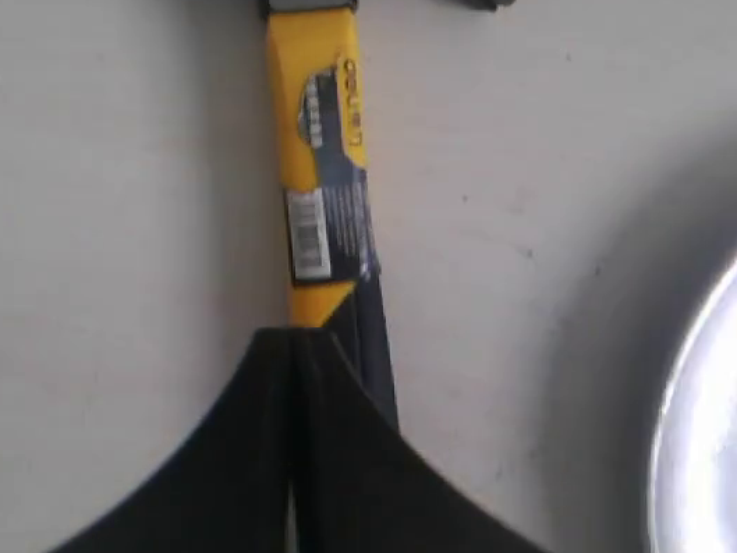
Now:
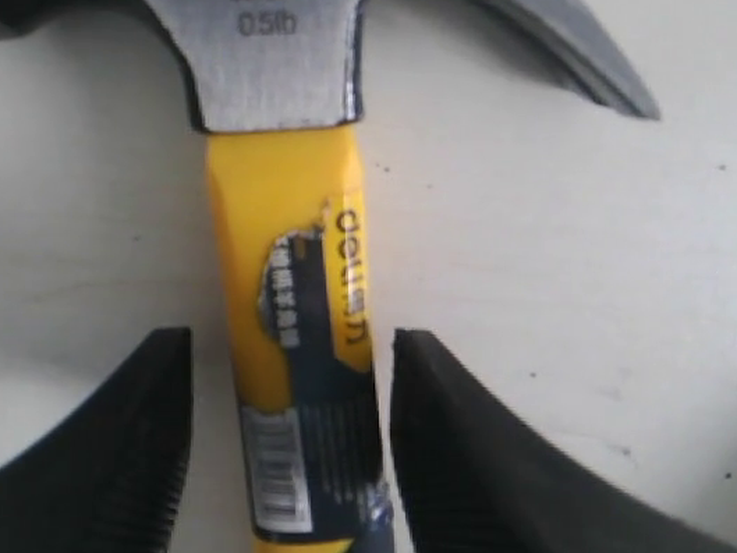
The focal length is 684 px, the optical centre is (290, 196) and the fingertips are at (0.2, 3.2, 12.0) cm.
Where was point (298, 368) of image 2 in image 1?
[321, 161]
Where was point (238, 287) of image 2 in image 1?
[286, 110]
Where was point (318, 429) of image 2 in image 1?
[334, 203]
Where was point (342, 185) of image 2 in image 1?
[346, 43]
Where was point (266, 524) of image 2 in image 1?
[303, 273]
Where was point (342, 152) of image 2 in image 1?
[345, 22]
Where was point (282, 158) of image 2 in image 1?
[312, 26]
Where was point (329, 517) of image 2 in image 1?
[341, 266]
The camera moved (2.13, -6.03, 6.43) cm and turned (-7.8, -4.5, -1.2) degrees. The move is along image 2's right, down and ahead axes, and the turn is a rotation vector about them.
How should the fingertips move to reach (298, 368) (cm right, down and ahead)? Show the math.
Match in image 1: (321, 161)
Lens distortion: small
Without the rotation = (321, 161) rotated by (7.8, 4.5, 1.2) degrees = (378, 67)
Shift in y = 67 − 368 = -301 px
Pixels from centre = 67 − 196 = -129 px
Depth = (focal length × move down − pixels from centre × move ahead) ÷ shift = (684 × (-6.03) − (-129) × 6.43) ÷ (-301) = (-4124.52 − (-829.47)) ÷ (-301) = -3295.05 ÷ (-301) = 10.9 cm
Right of the camera = (x − centre x) × depth ÷ focal length = (298 − 290) × 10.9 ÷ 684 = 0.1 cm
Down from the camera = (y − centre y) × depth ÷ focal length = (368 − 196) × 10.9 ÷ 684 = 2.7 cm
From the fingertips = (right, down, depth) − fingertips = (0.1, 2.7, 10.9) − (0.2, 3.2, 12.0) = (-0.1, -0.5, -1.1) cm
Between the fingers? yes
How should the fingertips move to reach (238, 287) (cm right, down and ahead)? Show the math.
Match in image 1: (286, 110)
Lens distortion: small
Without the rotation = (286, 110) rotated by (7.8, 4.5, 1.2) degrees = (343, 13)
Shift in y = 13 − 287 = -274 px
Pixels from centre = 13 − 196 = -183 px
Depth = (focal length × move down − pixels from centre × move ahead) ÷ shift = (684 × (-6.03) − (-183) × 6.43) ÷ (-274) = (-4124.52 − (-1176.69)) ÷ (-274) = -2947.83 ÷ (-274) = 10.8 cm
Right of the camera = (x − centre x) × depth ÷ focal length = (238 − 290) × 10.8 ÷ 684 = -0.8 cm
Down from the camera = (y − centre y) × depth ÷ focal length = (287 − 196) × 10.8 ÷ 684 = 1.4 cm
From the fingertips = (right, down, depth) − fingertips = (-0.8, 1.4, 10.8) − (0.2, 3.2, 12.0) = (-1.0, -1.8, -1.2) cm
Between the fingers? no
